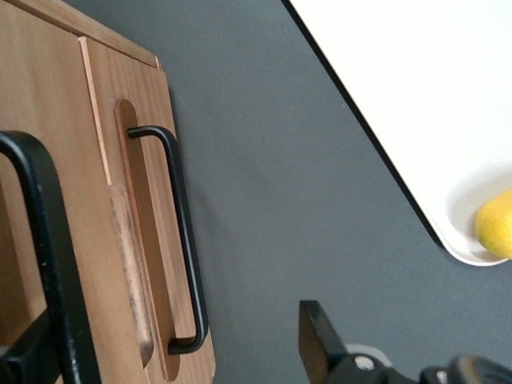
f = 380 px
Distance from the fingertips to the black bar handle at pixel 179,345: 5.7 inches.
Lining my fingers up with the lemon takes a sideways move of 9.6 inches right.
